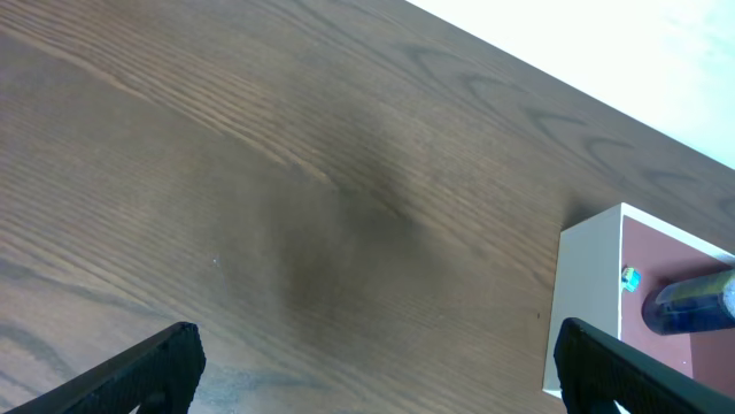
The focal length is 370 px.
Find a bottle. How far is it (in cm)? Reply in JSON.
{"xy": [690, 306], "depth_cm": 37.0}
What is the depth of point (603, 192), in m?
0.51
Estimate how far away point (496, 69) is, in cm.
55.3
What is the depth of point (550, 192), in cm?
48.4
